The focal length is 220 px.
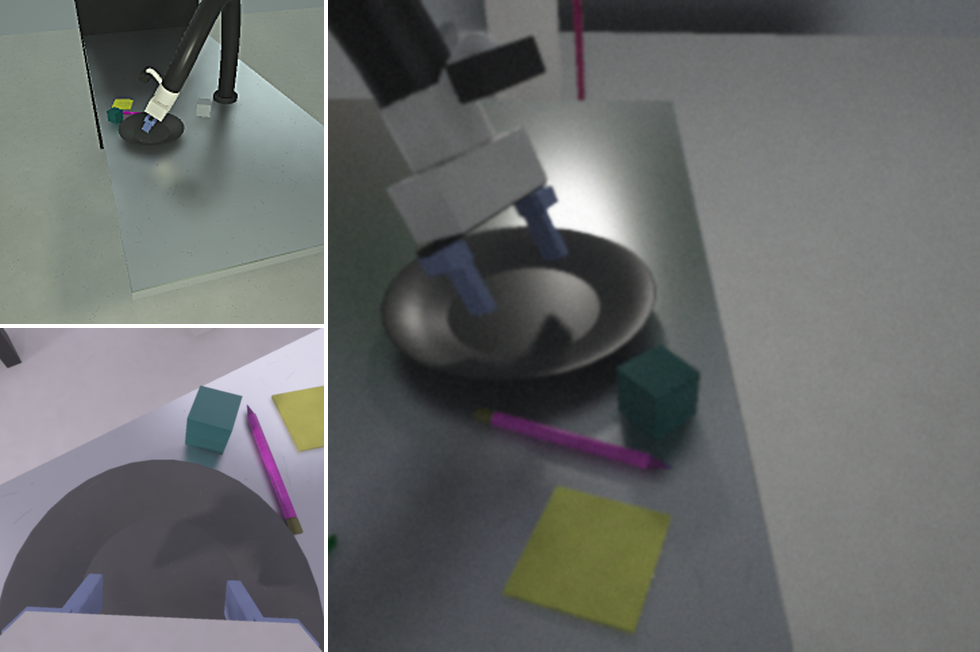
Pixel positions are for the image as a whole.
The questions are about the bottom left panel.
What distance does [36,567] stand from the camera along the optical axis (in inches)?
6.25

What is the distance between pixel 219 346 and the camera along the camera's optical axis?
1.451m

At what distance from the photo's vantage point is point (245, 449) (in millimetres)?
205

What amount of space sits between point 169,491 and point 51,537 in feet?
0.314

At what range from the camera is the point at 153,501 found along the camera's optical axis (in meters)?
0.181

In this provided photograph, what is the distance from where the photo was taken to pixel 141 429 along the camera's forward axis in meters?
0.219

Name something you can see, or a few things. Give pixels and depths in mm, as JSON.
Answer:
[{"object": "plate", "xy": [164, 548], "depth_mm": 171}, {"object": "cube", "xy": [212, 419], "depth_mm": 174}, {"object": "pen", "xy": [274, 475], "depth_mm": 185}, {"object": "tile", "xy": [318, 417], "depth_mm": 211}]

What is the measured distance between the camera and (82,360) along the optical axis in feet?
4.775

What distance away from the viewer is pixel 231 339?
57.90 inches

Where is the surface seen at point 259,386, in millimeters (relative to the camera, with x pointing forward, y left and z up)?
(233, -108, 113)

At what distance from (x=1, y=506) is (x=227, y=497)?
195 mm

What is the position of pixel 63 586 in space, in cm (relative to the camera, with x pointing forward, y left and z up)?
(16.1, 7.1, -7.0)

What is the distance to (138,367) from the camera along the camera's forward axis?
140.9 centimetres

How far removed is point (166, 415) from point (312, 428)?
14.6 cm

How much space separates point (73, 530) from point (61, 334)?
6.228ft

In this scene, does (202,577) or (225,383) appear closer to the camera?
(202,577)
